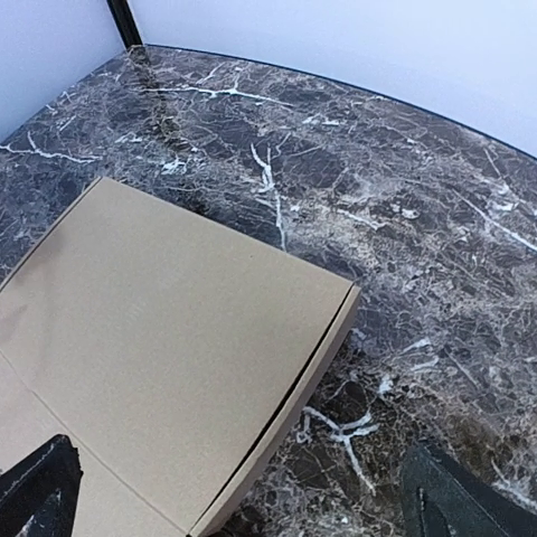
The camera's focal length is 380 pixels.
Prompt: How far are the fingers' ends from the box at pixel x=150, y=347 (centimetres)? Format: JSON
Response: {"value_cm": 15.5}

